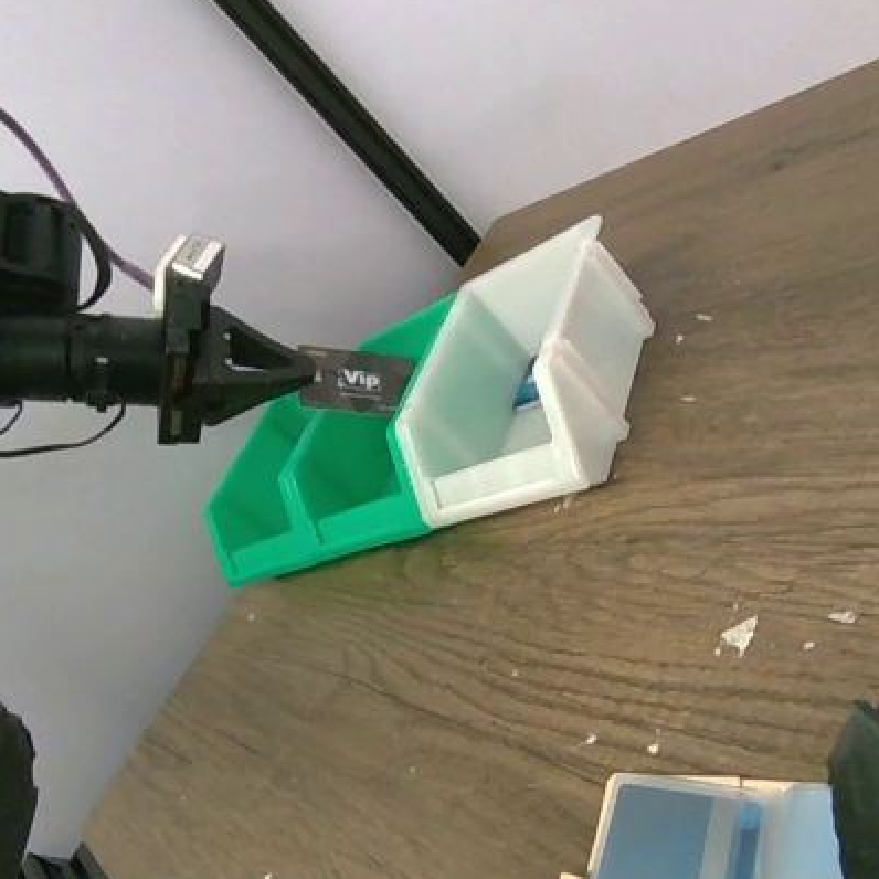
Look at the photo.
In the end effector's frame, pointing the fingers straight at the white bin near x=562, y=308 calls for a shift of 7.5 cm to the right and 6.4 cm down.
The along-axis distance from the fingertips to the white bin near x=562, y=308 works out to 40.3 cm.
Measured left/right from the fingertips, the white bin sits 7.5 cm to the right.
